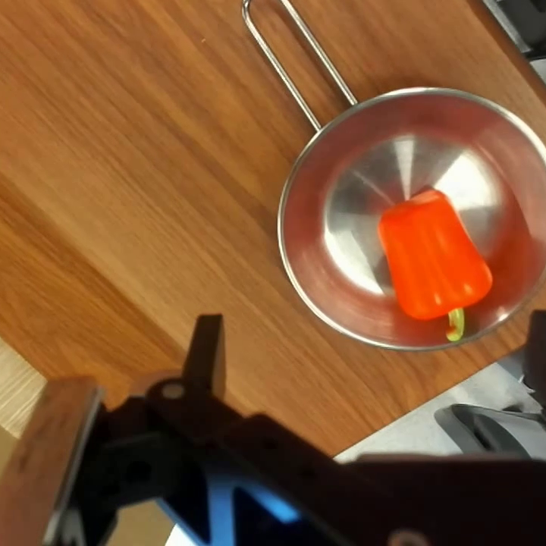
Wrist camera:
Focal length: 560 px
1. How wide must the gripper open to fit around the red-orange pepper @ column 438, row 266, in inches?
I'd estimate 1.6 in.
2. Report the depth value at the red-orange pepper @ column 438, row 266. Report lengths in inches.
The red-orange pepper @ column 438, row 266 sits about 10.6 in away.
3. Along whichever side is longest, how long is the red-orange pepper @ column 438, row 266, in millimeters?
Looks like 60 mm.
